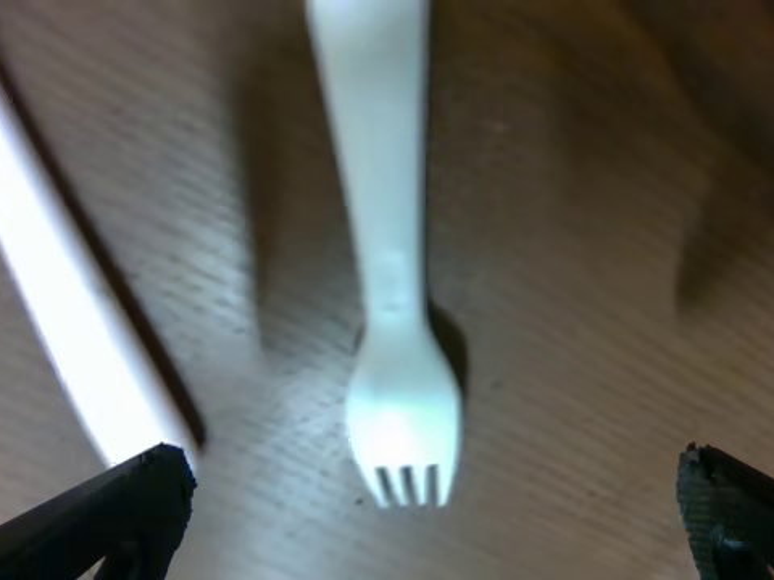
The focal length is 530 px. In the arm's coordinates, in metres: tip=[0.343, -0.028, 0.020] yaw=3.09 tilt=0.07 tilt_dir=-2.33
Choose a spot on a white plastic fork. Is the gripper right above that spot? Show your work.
White plastic fork: at (394, 323)
Going straight down, the gripper lands at: (421, 398)
Gap right in the image ≈ -0.006 m
Gap up in the image ≈ 0.017 m
Image right, in the arm's axes = (cos(yaw), sin(yaw)) = (cos(3.09), sin(3.09)) = (-0.999, 0.052)
Image up, in the arm's axes = (-sin(yaw), cos(yaw)) = (-0.052, -0.999)
Move = gap right × image right + gap up × image up = -0.006 × (-0.999, 0.052) + 0.017 × (-0.052, -0.999) = (0.005, -0.017) m
New position = tip + move = (0.343, -0.028) + (0.005, -0.017) = (0.348, -0.045) m
Distance to move = √(0.005² + (-0.017)²) = 0.018 m
Lined up (within 0.02 m)? 0.018 < 0.02, so yes
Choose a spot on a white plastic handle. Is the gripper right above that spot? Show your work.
White plastic handle: at (24, 242)
Going straight down, the gripper lands at: (421, 398)
Gap right in the image ≈ -0.082 m
Gap up in the image ≈ 0.035 m
Image right, in the arm's axes = (cos(yaw), sin(yaw)) = (cos(3.09), sin(3.09)) = (-0.999, 0.052)
Image up, in the arm's axes = (-sin(yaw), cos(yaw)) = (-0.052, -0.999)
Move = gap right × image right + gap up × image up = -0.082 × (-0.999, 0.052) + 0.035 × (-0.052, -0.999) = (0.080, -0.039) m
New position = tip + move = (0.343, -0.028) + (0.080, -0.039) = (0.423, -0.067) m
Distance to move = √(0.080² + (-0.039)²) = 0.089 m
Lined up (within 0.02 m)? 0.089 ≥ 0.02, so no
